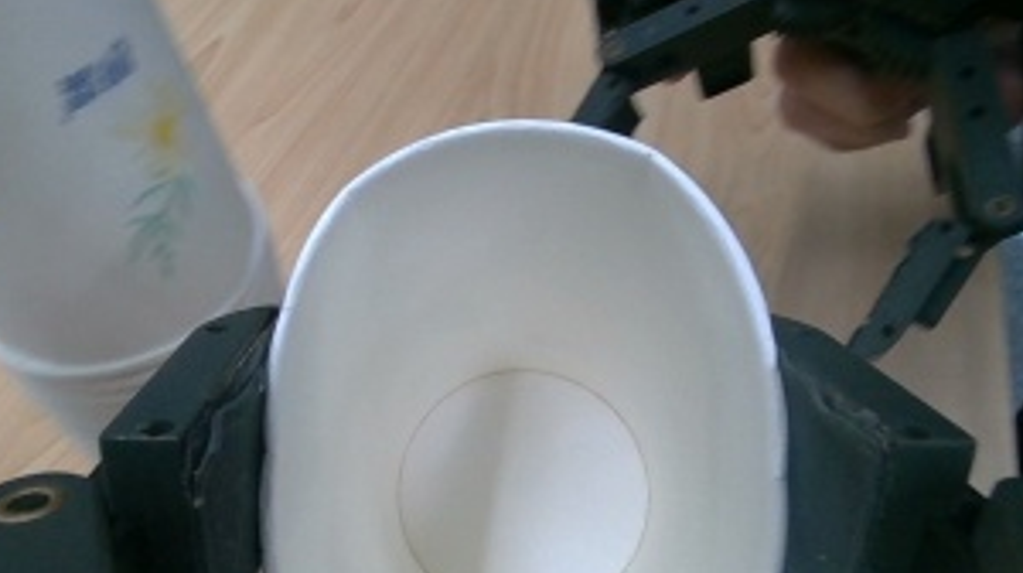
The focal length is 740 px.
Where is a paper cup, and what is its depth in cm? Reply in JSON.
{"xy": [523, 526], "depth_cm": 11.7}
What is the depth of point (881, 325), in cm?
17.4
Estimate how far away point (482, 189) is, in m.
0.104
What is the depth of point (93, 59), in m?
0.120
